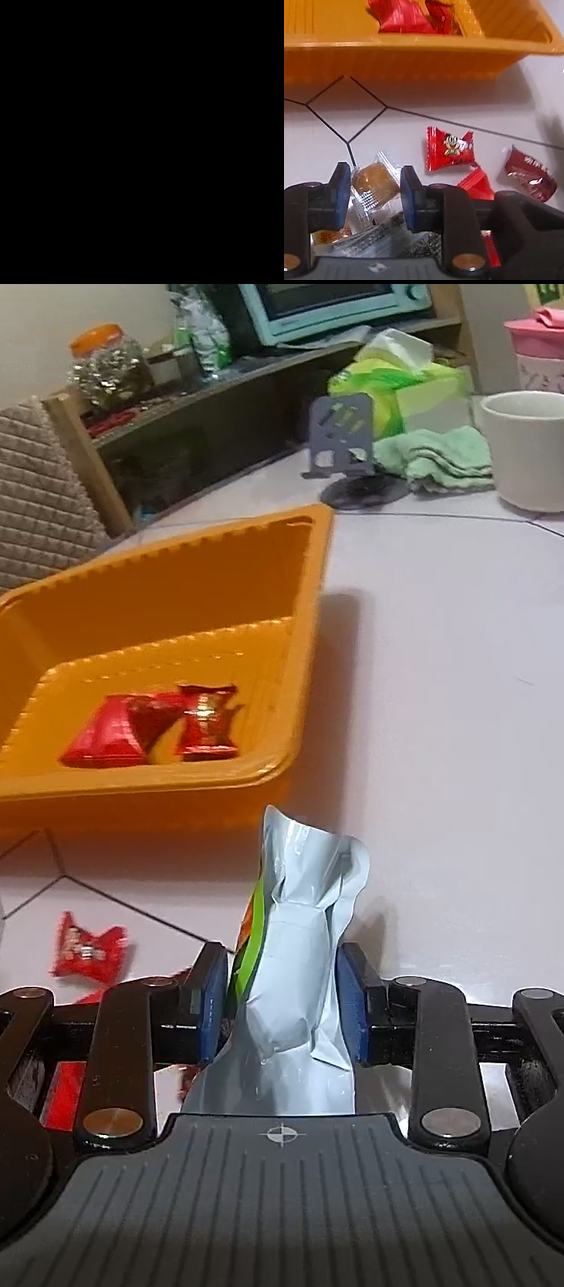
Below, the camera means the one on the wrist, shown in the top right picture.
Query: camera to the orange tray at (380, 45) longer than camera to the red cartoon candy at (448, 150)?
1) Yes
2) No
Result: 2)
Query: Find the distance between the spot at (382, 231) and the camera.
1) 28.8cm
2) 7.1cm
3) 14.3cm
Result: 3)
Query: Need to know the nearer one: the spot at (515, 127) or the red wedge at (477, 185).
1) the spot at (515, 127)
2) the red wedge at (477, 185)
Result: 2)
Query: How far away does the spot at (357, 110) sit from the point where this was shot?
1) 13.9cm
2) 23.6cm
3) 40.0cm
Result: 2)
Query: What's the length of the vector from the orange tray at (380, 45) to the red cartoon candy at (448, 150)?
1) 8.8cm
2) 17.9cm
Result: 1)
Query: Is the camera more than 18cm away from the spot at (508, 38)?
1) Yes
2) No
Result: 1)
